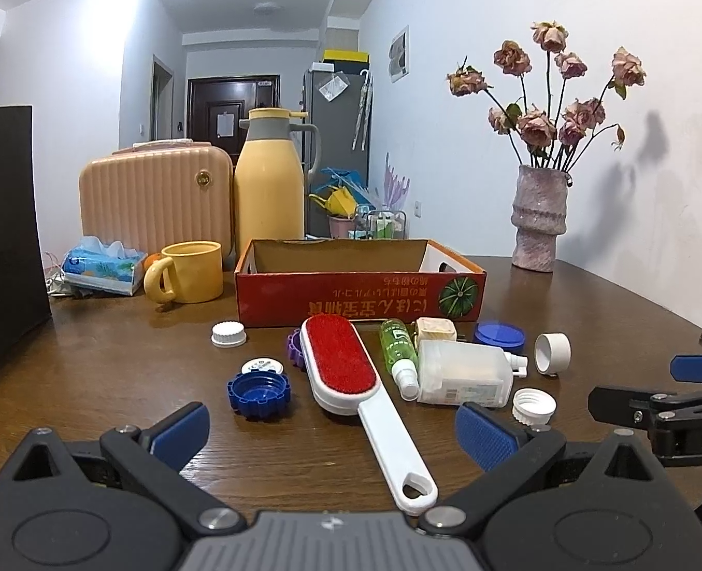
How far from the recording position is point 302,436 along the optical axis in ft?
0.94

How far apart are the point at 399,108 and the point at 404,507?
8.538 feet

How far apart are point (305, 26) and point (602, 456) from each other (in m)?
4.94

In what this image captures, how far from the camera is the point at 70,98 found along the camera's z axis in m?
2.13

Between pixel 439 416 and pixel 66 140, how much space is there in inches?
125.85

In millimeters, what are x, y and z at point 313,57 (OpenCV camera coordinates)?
(-439, -2915, 4314)

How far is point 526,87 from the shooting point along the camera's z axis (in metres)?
1.12

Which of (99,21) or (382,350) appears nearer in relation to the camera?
(382,350)

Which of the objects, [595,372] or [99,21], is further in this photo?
[99,21]

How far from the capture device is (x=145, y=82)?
9.111 feet

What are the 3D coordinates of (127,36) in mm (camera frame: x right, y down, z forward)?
(-1679, -1967, 2163)

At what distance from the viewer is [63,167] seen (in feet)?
7.48

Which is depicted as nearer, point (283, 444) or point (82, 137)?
point (283, 444)

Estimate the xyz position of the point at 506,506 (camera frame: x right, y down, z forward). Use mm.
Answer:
(29, 40, 59)

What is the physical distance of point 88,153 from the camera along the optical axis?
2.31 metres

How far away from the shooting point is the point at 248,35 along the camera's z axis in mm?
3916

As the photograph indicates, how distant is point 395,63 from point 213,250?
2375 millimetres

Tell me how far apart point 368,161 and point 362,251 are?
9.019 ft

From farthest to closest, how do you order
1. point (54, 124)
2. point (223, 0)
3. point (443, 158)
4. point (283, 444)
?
point (223, 0), point (54, 124), point (443, 158), point (283, 444)

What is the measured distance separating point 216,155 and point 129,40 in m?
2.76

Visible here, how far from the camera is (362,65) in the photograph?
10.019 feet

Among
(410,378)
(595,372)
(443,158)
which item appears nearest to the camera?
(410,378)

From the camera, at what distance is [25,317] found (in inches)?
15.83
